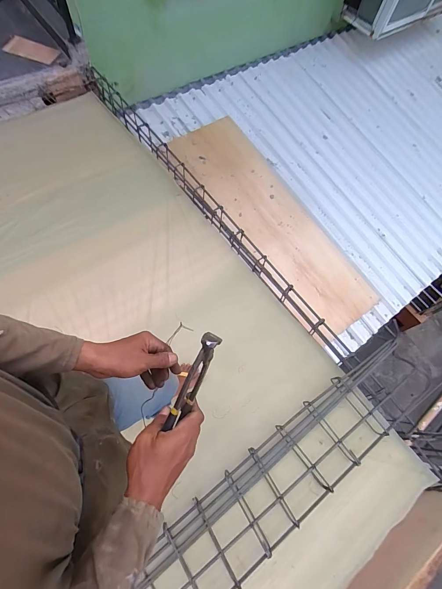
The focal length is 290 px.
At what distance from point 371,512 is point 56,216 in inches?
84.86

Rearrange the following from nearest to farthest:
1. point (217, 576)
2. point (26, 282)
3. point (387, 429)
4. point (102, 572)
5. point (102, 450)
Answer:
1. point (102, 572)
2. point (102, 450)
3. point (217, 576)
4. point (387, 429)
5. point (26, 282)

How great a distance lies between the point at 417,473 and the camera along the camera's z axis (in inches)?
51.48

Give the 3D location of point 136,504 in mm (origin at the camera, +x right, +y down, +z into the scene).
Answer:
(-96, 241, 337)

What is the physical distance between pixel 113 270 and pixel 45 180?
813mm

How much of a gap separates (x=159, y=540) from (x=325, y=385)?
0.893 meters

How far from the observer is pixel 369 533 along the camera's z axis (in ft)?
3.799

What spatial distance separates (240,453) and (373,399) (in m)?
0.664

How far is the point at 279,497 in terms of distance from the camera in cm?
114.5

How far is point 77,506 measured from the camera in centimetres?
33.5

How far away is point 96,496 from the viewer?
404mm

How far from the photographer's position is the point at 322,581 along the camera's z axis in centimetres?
110.2

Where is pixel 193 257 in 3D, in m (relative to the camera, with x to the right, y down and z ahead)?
(-0.155, -0.211, 1.687)

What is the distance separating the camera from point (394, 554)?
47.06 inches

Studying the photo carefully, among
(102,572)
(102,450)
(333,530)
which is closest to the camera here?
(102,572)

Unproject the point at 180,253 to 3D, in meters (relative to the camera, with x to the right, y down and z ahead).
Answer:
(-0.236, -0.241, 1.705)

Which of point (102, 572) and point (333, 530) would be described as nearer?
point (102, 572)

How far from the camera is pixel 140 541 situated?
32.2cm

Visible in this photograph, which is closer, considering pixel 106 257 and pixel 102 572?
pixel 102 572

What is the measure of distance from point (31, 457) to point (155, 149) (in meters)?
2.210

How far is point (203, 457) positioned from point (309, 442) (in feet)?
1.524

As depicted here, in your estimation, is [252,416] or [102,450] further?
[252,416]

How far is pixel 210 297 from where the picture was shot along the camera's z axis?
1616 mm
